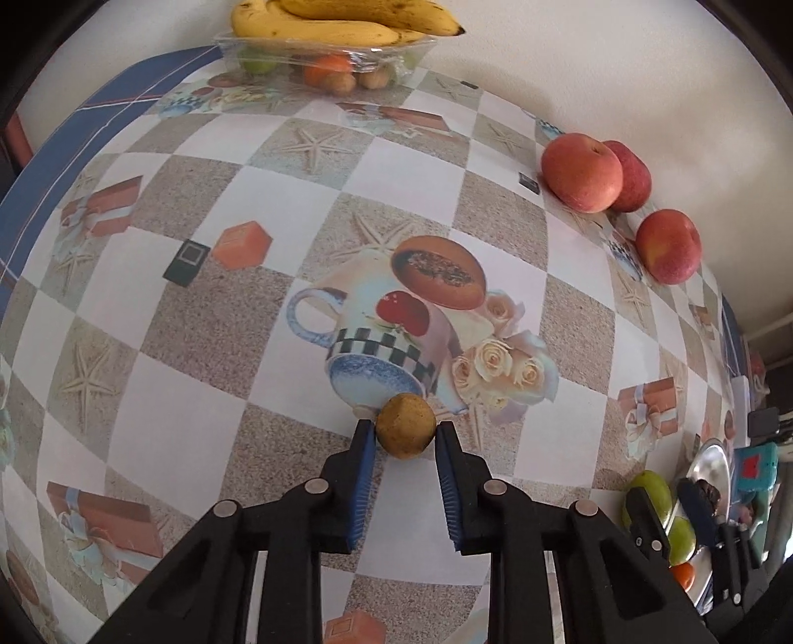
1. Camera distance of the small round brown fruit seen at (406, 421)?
About 11.4 centimeters
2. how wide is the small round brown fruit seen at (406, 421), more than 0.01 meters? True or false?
True
